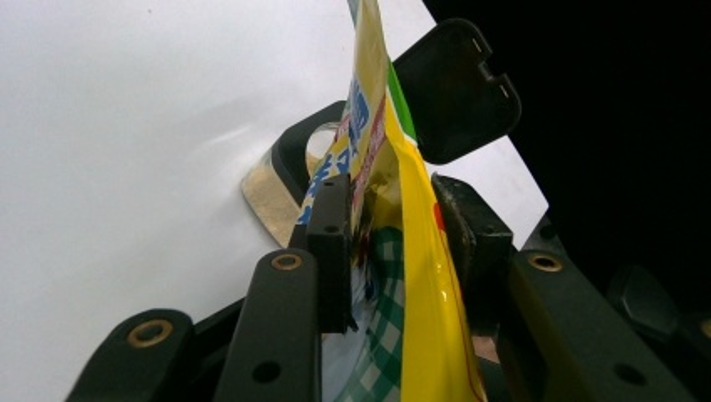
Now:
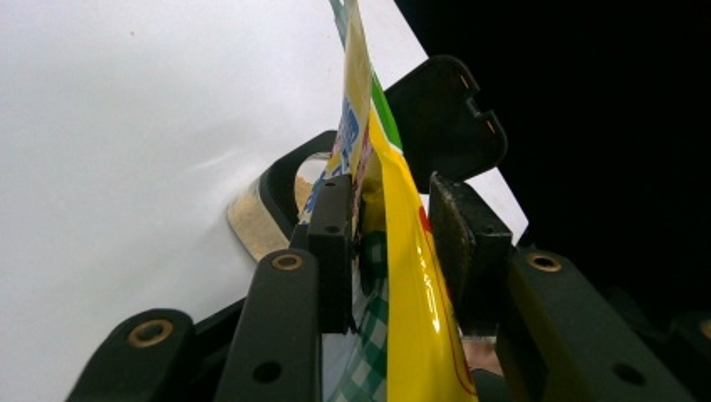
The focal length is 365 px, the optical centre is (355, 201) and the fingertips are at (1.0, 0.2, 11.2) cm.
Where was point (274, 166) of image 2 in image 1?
[285, 135]
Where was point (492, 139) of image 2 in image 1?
[505, 105]
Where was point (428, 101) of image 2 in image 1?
[439, 67]
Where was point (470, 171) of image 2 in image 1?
[482, 140]
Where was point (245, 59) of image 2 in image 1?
[259, 36]
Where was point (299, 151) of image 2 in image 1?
[309, 121]
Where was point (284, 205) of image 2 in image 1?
[296, 172]
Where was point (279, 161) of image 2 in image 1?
[290, 130]
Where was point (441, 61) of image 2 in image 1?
[453, 24]
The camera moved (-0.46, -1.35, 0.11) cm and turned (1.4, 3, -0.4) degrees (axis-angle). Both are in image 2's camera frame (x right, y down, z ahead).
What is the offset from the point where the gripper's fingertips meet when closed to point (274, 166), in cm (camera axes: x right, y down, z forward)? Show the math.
In image 1: (285, 135)
Lens distortion: small
With the camera's turn undone = (285, 135) rotated by (-1.4, -3, 0.4) degrees = (266, 143)
Parallax in y = 143 - 166 = -23 px
Pixels from centre = 143 - 201 = -58 px
Depth = (focal length · move down - pixels from centre · move ahead) / parallax = (365 · (-1.35) - (-58) · 0.11) / (-23) = (-492.75 - (-6.38)) / (-23) = -486.37 / (-23) = 21.1 cm
Right of the camera = (x - centre x) · depth / focal length = (274 - 355) · 21.1 / 365 = -4.7 cm
Down from the camera = (y - centre y) · depth / focal length = (166 - 201) · 21.1 / 365 = -2.0 cm
From the fingertips = (right, down, depth) - fingertips = (-4.7, -2.0, 21.1) - (1.0, 0.2, 11.2) = (-5.7, -2.2, 9.9) cm
Would closing now pinch that exact spot? no
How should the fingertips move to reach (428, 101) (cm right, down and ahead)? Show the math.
In image 1: (439, 67)
Lens distortion: small
With the camera's turn undone = (439, 67) rotated by (-1.4, -3, 0.4) degrees = (419, 79)
Parallax in y = 79 - 101 = -22 px
Pixels from centre = 79 - 201 = -122 px
Depth = (focal length · move down - pixels from centre · move ahead) / parallax = (365 · (-1.35) - (-122) · 0.11) / (-22) = (-492.75 - (-13.42)) / (-22) = -479.33 / (-22) = 21.8 cm
Right of the camera = (x - centre x) · depth / focal length = (428 - 355) · 21.8 / 365 = 4.4 cm
Down from the camera = (y - centre y) · depth / focal length = (101 - 201) · 21.8 / 365 = -6.0 cm
From the fingertips = (right, down, depth) - fingertips = (4.4, -6.0, 21.8) - (1.0, 0.2, 11.2) = (3.4, -6.2, 10.6) cm
Would closing now pinch that exact spot? no
